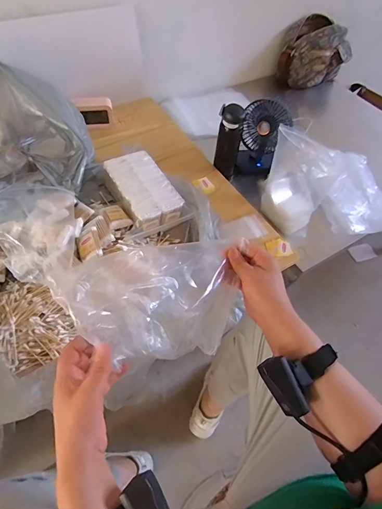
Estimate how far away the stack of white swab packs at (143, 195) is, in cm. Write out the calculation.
Edge pixels: (117, 157), (167, 223)
Real size ≈ 20.3 cm
Size in the image = sqrt((167 - 117)^2 + (223 - 157)^2) = 83 px
Focal length ≈ 330 px
Distance = focal length * real size / size in the image = 330 * 20.3 / 83 = 80.7 cm
